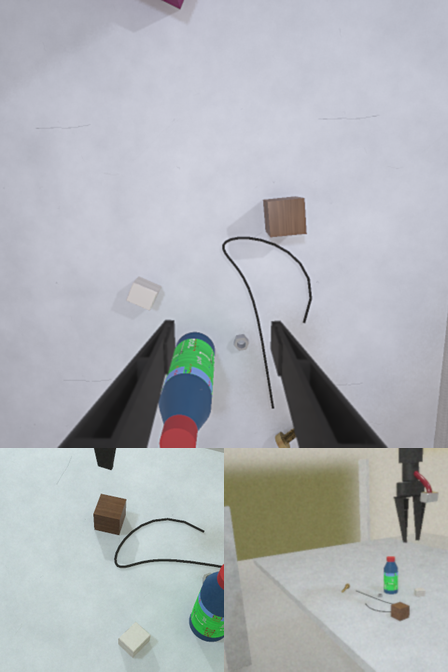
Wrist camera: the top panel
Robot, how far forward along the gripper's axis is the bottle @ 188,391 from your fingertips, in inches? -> 4.4 inches
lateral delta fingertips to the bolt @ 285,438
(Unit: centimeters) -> right by 8.0 centimeters
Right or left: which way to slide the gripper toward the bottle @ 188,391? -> left
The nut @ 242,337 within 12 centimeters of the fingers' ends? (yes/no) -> no
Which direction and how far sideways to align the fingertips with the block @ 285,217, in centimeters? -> right by 6.4 centimeters
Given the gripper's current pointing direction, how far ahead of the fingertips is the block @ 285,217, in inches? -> 6.7 inches
